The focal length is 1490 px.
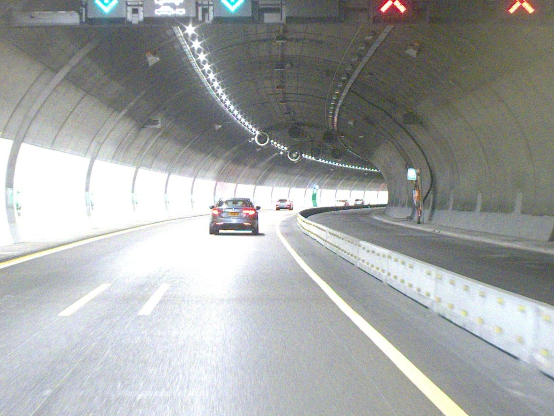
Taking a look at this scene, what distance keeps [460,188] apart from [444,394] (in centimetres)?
6584

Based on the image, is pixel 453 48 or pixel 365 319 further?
pixel 453 48

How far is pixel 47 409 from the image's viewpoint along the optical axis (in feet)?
33.8

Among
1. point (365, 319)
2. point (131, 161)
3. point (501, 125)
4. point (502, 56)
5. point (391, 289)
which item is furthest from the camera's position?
point (131, 161)

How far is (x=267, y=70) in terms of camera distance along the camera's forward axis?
79.5m

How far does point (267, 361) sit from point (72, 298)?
8362 millimetres

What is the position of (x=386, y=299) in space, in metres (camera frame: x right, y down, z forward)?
(1.54, 1.28, 20.97)

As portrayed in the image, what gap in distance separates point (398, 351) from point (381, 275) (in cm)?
1261

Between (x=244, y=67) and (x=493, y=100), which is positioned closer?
(x=493, y=100)

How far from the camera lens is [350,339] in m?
15.2

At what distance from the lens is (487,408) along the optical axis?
34.6 feet

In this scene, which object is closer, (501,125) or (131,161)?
(501,125)

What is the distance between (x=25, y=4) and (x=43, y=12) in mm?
2146

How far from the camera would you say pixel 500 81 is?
50796 millimetres

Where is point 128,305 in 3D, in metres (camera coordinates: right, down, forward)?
(-1.97, 1.28, 19.61)

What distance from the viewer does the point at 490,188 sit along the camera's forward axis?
65.2m

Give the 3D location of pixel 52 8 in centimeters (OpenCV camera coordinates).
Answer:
(-512, -453, 3381)

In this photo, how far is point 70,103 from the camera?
47297 millimetres

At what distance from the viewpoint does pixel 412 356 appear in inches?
543

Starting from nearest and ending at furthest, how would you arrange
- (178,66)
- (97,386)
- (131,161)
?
1. (97,386)
2. (178,66)
3. (131,161)

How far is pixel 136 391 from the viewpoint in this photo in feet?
37.5

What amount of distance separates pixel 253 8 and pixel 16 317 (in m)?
14.8

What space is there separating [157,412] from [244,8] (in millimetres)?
21674
